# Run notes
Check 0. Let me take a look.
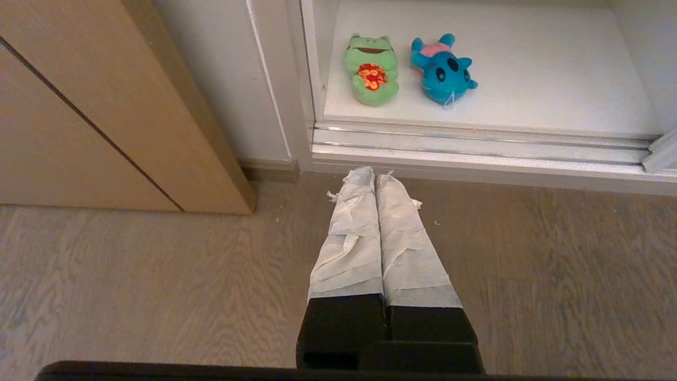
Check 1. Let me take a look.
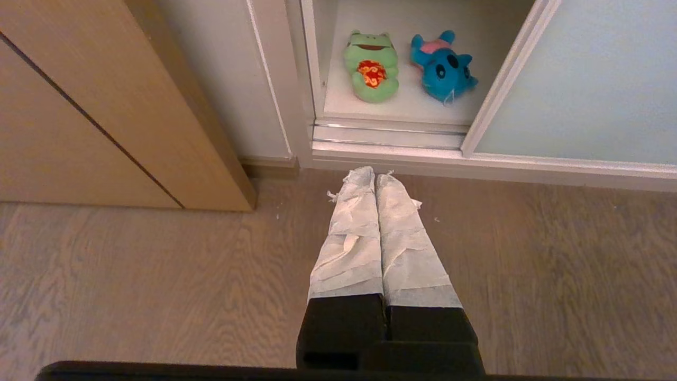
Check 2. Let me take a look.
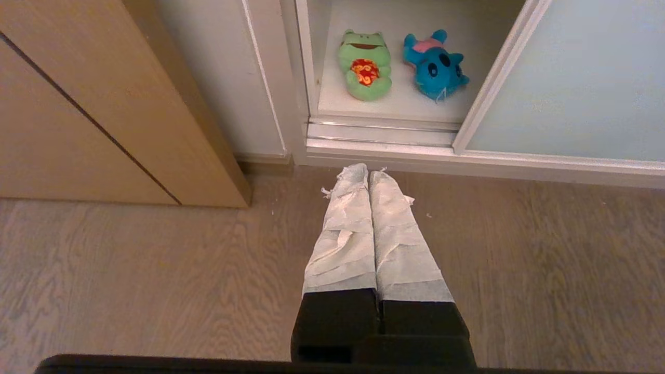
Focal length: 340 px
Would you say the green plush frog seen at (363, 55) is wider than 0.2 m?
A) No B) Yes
A) No
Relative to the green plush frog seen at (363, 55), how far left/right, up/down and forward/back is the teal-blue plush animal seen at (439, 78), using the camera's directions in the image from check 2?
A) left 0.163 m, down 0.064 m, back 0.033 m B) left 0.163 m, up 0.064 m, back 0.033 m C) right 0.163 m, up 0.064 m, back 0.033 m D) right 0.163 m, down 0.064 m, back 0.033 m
D) right 0.163 m, down 0.064 m, back 0.033 m
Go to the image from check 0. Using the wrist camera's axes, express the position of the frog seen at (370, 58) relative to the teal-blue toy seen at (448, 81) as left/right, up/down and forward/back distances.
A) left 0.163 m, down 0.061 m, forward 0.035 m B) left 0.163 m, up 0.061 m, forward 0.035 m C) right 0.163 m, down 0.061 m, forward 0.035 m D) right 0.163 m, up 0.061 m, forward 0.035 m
B) left 0.163 m, up 0.061 m, forward 0.035 m
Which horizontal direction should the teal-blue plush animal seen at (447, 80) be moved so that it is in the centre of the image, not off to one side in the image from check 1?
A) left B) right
A) left
